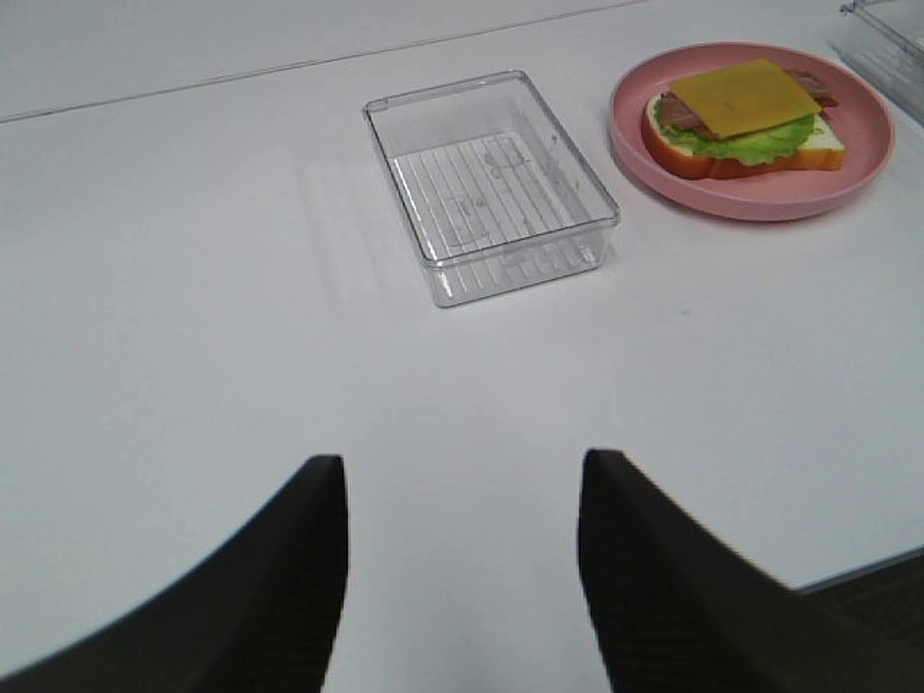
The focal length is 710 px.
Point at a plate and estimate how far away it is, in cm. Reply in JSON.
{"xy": [781, 195], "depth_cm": 52.7}
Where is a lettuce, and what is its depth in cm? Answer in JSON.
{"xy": [755, 147], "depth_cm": 53.2}
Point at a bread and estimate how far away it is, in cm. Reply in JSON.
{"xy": [823, 150], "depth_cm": 53.1}
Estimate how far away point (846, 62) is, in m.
0.646
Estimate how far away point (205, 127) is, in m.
0.626
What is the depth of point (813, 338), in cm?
44.6
